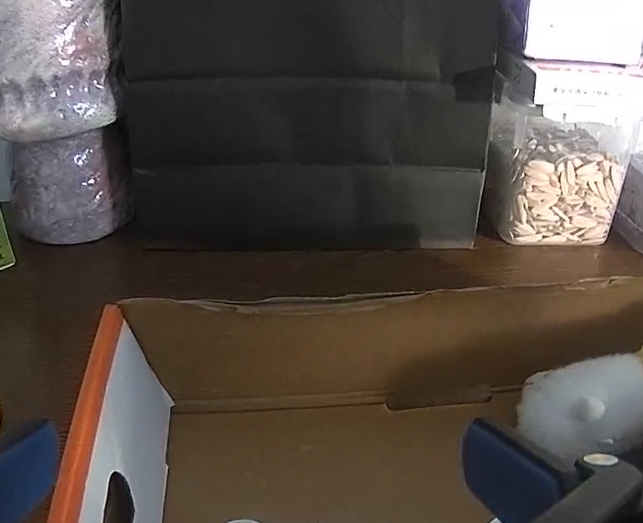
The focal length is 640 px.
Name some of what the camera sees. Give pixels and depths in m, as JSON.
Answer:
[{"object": "open cardboard box", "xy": [436, 328], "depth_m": 0.309}, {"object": "purple vase", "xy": [48, 71], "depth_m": 0.386}, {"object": "black paper bag", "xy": [309, 13], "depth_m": 0.398}]

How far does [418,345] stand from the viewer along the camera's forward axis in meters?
0.31

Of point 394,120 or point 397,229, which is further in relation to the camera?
point 397,229

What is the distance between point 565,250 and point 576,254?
10 millimetres

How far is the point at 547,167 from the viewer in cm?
44.5

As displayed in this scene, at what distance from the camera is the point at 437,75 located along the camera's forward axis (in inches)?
16.34

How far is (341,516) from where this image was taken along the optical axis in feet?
0.88

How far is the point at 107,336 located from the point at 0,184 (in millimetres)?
292

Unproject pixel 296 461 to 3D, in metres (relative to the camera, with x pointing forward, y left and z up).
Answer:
(0.294, 0.011, -0.095)

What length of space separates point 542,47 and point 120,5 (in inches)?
11.48

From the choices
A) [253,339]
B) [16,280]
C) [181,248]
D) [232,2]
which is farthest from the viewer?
[181,248]

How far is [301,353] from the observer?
30.7cm

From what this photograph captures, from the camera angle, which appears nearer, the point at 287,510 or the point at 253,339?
the point at 287,510

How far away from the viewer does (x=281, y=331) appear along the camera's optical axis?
29.9 cm

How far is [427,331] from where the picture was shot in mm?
310

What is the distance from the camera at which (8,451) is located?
10.3 cm

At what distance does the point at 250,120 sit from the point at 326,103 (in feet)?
0.18

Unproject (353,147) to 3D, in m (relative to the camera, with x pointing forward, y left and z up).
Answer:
(0.443, -0.023, 0.080)
